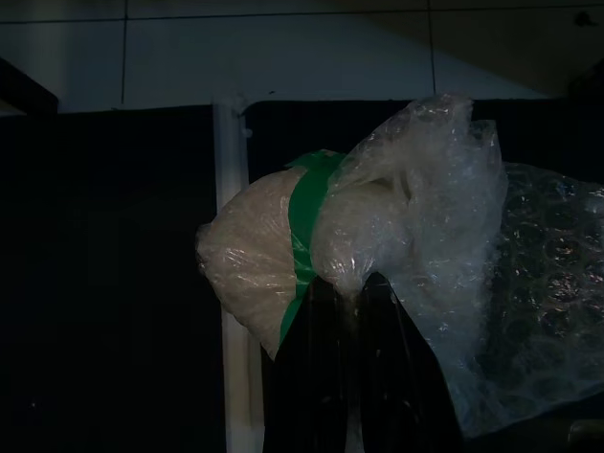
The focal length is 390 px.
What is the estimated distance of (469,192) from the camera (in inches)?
4.44

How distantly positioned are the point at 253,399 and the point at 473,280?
61.8 cm

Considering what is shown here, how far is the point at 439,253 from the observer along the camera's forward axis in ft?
0.384

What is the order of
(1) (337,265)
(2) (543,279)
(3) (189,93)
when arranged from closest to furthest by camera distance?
(1) (337,265), (2) (543,279), (3) (189,93)

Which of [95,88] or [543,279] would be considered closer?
[543,279]

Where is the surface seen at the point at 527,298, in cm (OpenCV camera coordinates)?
(7.4, 2.3, 12.5)

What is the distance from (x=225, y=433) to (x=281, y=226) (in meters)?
0.651

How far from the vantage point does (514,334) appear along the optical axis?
0.406ft

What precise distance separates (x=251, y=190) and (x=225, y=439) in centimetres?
62.5

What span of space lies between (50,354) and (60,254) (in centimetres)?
16.9

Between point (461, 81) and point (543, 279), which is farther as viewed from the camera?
point (461, 81)

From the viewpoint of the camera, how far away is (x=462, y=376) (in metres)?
0.119

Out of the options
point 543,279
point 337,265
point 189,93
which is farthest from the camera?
point 189,93

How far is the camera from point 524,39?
79.7 cm

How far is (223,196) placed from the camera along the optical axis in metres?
0.702

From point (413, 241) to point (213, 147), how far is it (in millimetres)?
653

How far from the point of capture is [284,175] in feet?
0.505

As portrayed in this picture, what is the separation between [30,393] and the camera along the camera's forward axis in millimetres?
643

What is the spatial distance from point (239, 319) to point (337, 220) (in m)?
0.072

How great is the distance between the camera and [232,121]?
0.724 m

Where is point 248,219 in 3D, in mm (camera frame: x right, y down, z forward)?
(-18, -2, 130)

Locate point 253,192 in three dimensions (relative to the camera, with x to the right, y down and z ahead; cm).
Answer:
(-1.9, -1.3, 15.4)

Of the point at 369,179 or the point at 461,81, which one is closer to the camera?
the point at 369,179
